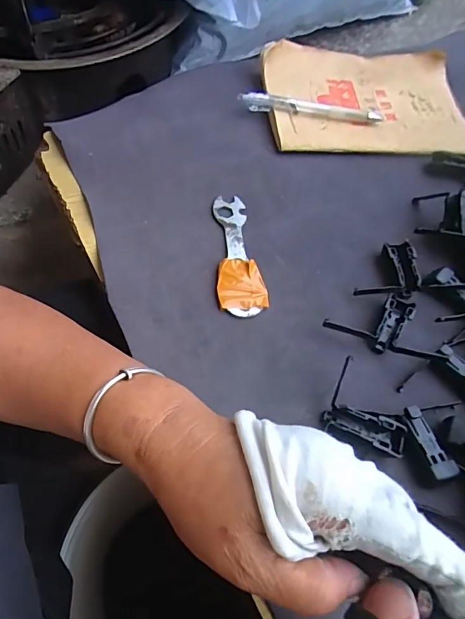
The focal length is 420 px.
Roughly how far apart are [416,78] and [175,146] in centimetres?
29.4

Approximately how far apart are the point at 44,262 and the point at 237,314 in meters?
0.328

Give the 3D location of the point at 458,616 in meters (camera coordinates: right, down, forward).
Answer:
(0.081, 0.115, 0.168)

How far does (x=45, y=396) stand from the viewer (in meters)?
0.231

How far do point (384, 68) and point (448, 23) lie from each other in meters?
0.387

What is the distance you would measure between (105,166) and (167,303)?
0.159 m

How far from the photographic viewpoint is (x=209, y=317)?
0.323 metres

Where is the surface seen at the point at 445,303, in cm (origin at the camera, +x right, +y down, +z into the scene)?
(16.0, -0.2, 36.6)

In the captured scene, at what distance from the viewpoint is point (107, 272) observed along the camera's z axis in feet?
1.062

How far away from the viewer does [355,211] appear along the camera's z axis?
415 mm

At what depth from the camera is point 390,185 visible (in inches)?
17.47

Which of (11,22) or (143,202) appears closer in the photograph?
(143,202)

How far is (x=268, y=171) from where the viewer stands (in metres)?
0.427

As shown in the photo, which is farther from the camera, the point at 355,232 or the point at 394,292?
the point at 355,232

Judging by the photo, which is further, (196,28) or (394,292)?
(196,28)

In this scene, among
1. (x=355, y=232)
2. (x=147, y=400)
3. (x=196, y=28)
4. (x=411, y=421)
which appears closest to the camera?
(x=147, y=400)

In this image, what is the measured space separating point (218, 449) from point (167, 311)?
0.151 meters

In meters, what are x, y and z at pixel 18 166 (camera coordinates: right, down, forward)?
(-0.263, -0.171, 0.482)

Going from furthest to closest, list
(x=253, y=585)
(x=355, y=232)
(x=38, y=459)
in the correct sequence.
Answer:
(x=355, y=232) → (x=38, y=459) → (x=253, y=585)

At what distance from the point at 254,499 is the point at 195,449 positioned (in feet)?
0.110

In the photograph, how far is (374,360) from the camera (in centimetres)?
33.2

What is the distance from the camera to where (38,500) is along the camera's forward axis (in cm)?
33.4

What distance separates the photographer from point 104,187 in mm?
370
